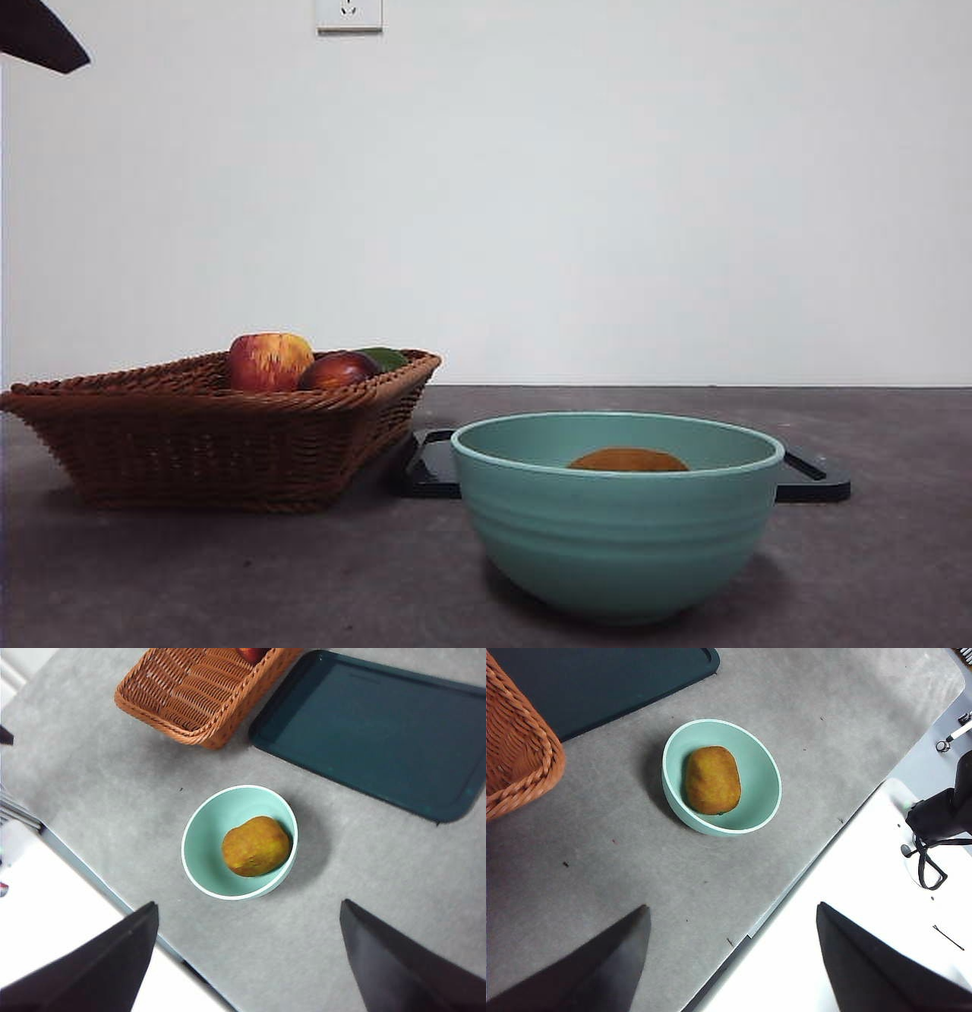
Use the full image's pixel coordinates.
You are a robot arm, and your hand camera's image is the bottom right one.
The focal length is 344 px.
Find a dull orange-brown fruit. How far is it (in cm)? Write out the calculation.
Location: (711, 779)
Opposite edges: (712, 745), (712, 814)
Size in pixels = 814 - 745 = 69 px
True size ≈ 6.8 cm
Distance = focal length * true size / size in pixels = 344 * 6.8 / 69 = 33.9 cm
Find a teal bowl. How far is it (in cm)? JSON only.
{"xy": [765, 780], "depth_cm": 36.0}
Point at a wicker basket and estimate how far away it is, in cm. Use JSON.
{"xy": [513, 747], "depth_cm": 26.8}
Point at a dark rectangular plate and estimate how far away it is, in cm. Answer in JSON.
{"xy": [600, 682], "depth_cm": 35.7}
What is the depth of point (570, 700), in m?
0.34
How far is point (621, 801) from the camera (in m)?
0.33
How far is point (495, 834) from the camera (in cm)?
27.0
